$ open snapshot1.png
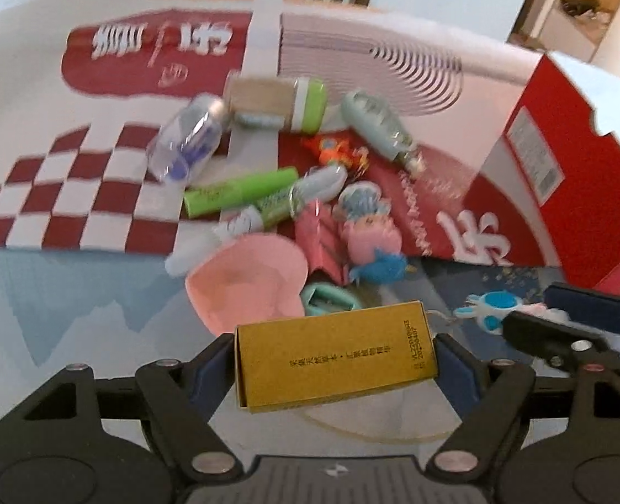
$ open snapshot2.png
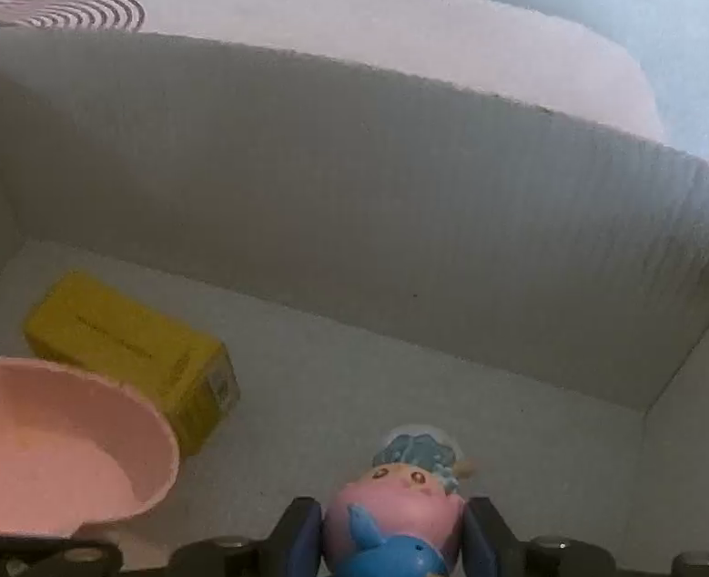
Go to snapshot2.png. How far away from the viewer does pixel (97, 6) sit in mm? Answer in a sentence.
Pixel (97, 6) sits 402 mm from the camera.
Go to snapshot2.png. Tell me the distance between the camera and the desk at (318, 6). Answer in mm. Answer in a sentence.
In camera coordinates, the desk at (318, 6) has a depth of 394 mm.
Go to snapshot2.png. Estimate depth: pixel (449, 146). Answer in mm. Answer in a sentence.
Seen from the camera, pixel (449, 146) lies at a depth of 180 mm.
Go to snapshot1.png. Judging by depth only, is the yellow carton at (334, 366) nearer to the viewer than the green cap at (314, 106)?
yep
